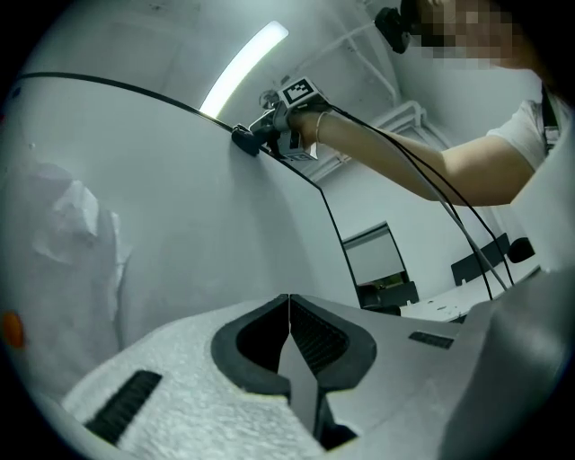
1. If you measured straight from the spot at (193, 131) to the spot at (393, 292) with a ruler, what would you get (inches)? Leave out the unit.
74.2
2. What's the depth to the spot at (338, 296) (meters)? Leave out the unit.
0.312
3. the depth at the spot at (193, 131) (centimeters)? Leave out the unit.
18.4
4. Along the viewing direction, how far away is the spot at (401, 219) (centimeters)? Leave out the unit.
139.0
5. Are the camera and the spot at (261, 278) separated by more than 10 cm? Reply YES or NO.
YES
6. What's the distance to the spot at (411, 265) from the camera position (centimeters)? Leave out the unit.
123.5
